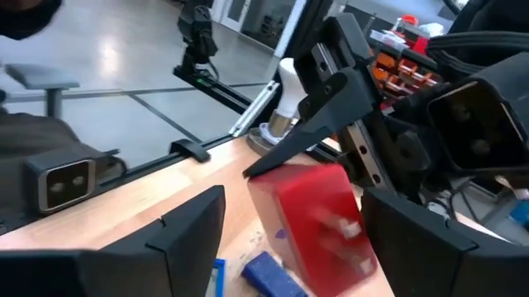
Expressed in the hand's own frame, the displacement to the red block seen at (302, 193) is 0.1 inches to the right, 0.3 inches up and 0.4 inches back.
